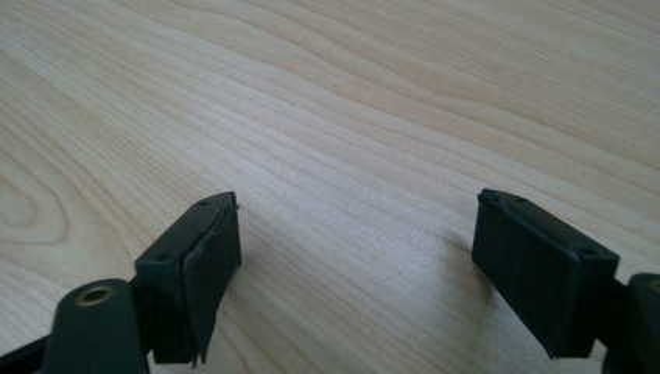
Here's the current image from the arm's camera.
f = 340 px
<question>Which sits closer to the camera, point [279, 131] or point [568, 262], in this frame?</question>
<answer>Point [568, 262], I think.</answer>
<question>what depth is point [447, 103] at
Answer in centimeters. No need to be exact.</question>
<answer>Maybe 14 cm.</answer>
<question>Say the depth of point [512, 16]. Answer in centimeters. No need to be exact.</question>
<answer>About 17 cm from the camera.</answer>
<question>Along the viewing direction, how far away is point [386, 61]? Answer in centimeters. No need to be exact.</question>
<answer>Around 15 cm.</answer>
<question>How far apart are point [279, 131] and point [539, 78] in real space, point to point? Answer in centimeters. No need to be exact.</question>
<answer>The distance is about 11 cm.</answer>
